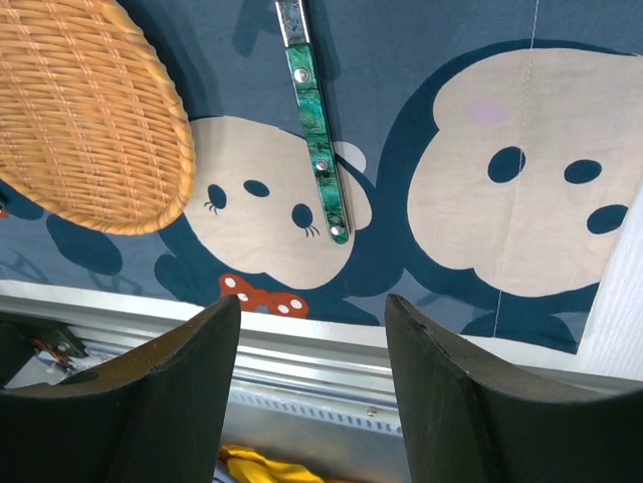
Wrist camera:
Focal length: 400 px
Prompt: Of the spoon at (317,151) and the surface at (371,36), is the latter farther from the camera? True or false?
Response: false

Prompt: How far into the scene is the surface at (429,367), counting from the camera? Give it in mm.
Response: 92 millimetres

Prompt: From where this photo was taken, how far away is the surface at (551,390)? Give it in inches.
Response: 2.4 inches

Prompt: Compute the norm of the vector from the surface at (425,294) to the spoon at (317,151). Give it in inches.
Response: 4.7 inches

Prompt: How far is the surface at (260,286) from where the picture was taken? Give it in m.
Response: 0.302 metres

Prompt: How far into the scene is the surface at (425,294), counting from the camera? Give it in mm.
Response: 255 millimetres

